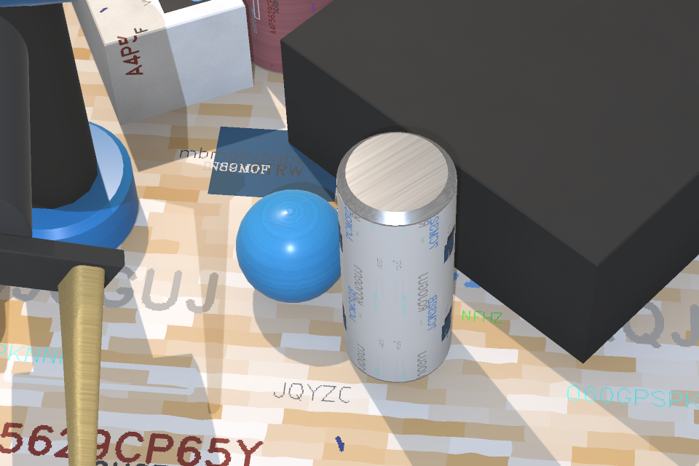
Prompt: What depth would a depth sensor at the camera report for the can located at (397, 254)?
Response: 762 mm.

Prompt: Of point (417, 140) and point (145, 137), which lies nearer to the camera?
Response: Point (417, 140).

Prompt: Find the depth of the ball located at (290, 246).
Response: 839 mm.

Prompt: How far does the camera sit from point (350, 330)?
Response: 832 mm.

